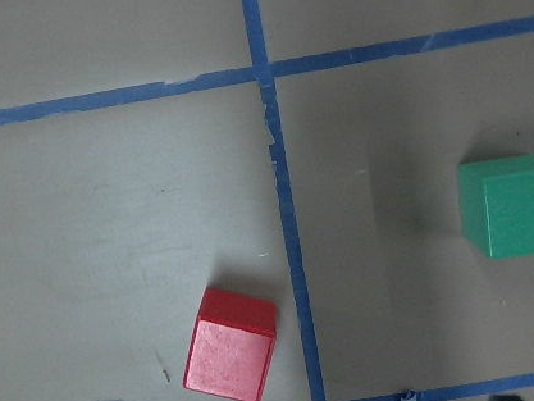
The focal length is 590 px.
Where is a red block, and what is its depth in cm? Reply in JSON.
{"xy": [233, 335], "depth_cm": 35.9}
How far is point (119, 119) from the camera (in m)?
0.382
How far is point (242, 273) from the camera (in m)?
0.402
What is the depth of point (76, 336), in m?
0.414
